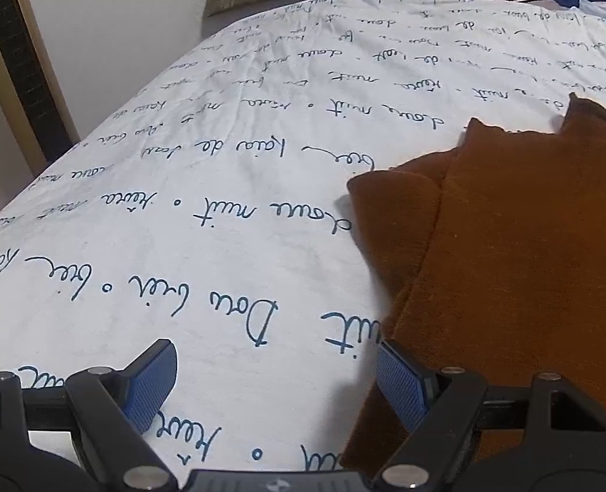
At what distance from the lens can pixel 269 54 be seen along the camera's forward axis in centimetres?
47.7

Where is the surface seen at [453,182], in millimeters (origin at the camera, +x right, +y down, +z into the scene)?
(90, -38, 252)

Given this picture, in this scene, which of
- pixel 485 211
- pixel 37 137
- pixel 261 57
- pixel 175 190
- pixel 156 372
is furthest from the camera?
pixel 37 137

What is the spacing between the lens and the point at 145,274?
22.3 cm

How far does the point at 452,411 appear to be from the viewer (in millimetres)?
80

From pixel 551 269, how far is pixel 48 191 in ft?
1.20

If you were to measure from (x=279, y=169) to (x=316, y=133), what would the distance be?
0.05 m

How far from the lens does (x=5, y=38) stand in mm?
619

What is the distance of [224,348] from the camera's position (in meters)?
0.19

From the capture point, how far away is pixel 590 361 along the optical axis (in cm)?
15.8

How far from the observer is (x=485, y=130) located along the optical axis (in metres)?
0.30

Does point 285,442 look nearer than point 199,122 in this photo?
Yes

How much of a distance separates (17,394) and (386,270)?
6.49 inches

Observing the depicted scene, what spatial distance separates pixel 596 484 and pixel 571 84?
471 mm

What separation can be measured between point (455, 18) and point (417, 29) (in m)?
0.08

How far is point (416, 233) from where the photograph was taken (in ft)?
0.66

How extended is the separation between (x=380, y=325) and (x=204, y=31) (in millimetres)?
1033

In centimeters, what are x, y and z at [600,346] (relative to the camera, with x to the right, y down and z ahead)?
(13.3, 4.5, 16.2)

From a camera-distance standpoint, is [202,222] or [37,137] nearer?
[202,222]

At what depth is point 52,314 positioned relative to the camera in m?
0.20

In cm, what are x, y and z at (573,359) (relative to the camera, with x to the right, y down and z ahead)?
(11.6, 4.8, 16.0)

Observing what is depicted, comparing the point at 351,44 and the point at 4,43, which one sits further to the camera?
the point at 4,43

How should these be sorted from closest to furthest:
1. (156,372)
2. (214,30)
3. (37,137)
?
(156,372) → (37,137) → (214,30)
